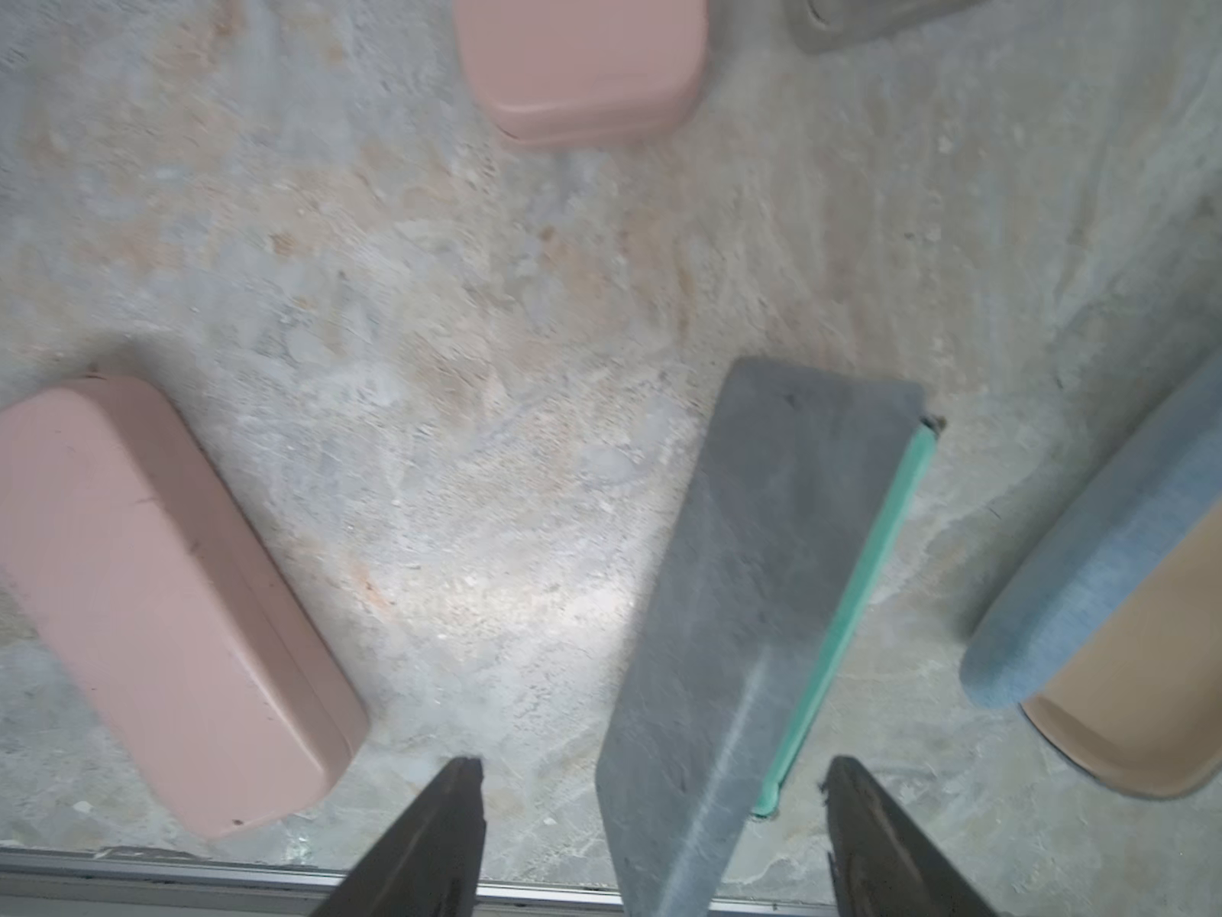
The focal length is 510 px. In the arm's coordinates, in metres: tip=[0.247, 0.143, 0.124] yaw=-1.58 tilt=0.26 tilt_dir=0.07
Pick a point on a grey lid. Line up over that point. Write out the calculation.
Grey lid: pixel (756, 571)
Where the gripper would land: (663, 572)
Gap right in the image: about 0.025 m
Gap up in the image: about 0.018 m
Image right, in the arm's axes = (cos(yaw), sin(yaw)) = (cos(-1.58), sin(-1.58)) = (-0.009, -1.000)
Image up, in the arm's axes = (-sin(yaw), cos(yaw)) = (1.000, -0.009)
Move = gap right * image right + gap up * image up = 0.025 * (-0.009, -1.000) + 0.018 * (1.000, -0.009) = (0.018, -0.025) m
Target = tip + move = (0.247, 0.143) + (0.018, -0.025) = (0.265, 0.118) m
Length of the move = sqrt(0.018^2 + (-0.025)^2) = 0.031 m
Lined up before the move (within 0.02 m)? 0.031 >= 0.02, so no
